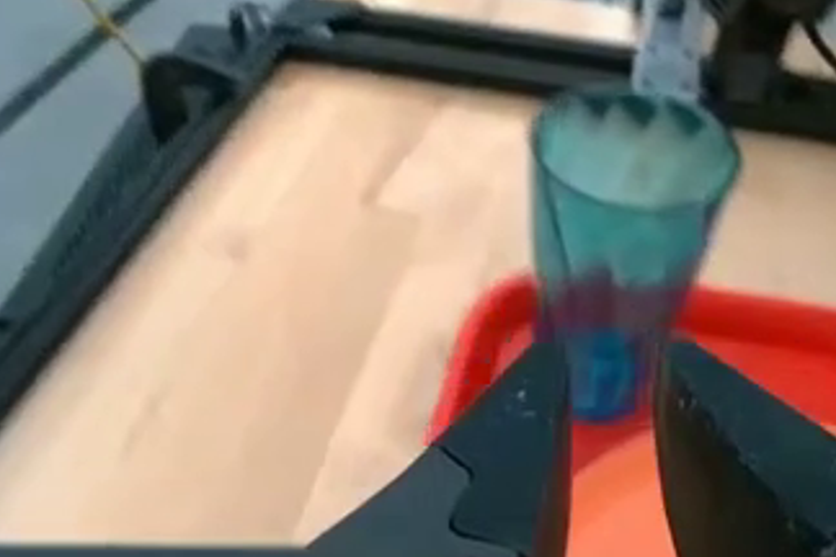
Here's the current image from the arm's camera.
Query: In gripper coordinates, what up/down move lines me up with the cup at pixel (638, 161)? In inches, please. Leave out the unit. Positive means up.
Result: -1.9
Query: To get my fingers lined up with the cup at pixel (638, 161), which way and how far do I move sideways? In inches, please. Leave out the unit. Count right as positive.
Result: 1.5
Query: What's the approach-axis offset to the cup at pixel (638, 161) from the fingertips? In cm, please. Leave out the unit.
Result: 29.3
